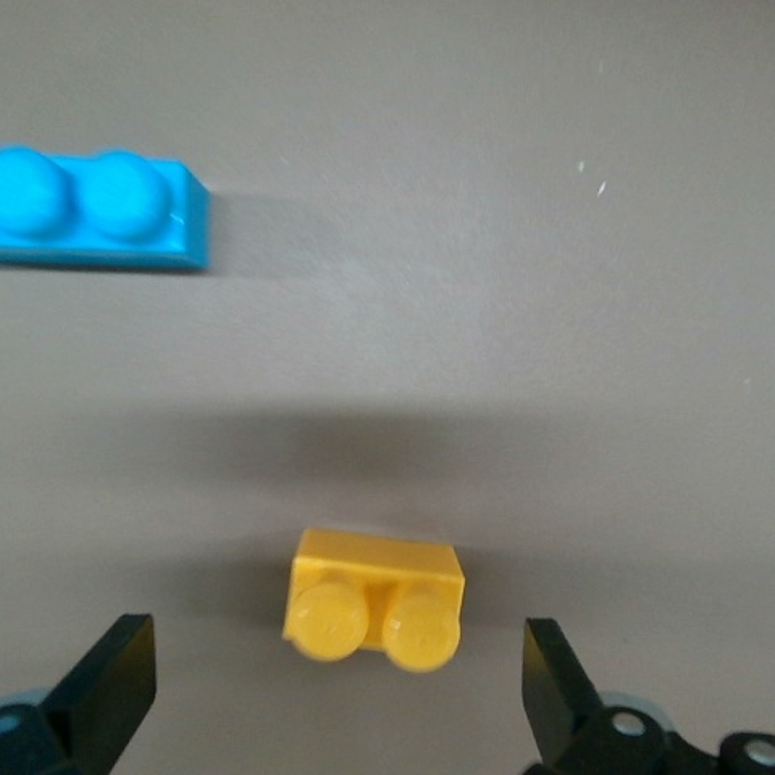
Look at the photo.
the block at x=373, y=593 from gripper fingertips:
69 millimetres
